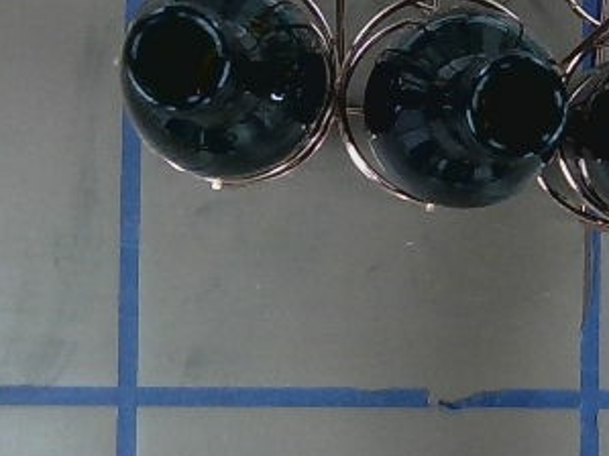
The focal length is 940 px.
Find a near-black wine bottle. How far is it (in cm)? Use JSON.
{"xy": [229, 84], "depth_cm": 23.2}
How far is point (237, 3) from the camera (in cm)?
31.1
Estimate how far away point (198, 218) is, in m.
0.48
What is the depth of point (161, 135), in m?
0.32
